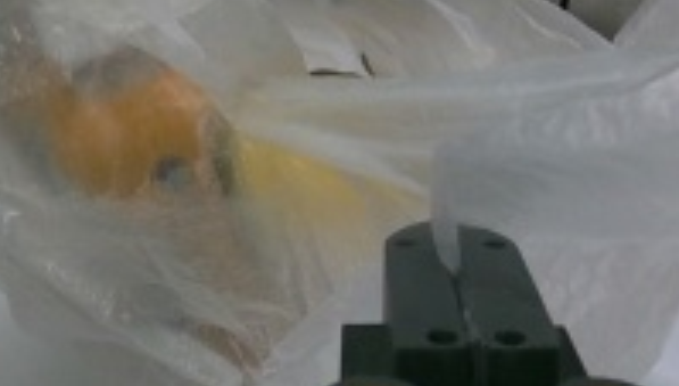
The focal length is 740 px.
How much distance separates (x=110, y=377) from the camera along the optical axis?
32.6cm

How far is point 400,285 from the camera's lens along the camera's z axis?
9.6 centimetres

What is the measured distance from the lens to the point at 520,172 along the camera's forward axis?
0.464 feet

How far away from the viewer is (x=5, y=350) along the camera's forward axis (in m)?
0.359

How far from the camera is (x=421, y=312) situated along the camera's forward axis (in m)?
0.089

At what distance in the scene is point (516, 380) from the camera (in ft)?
0.255

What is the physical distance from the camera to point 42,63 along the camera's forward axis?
0.745 ft
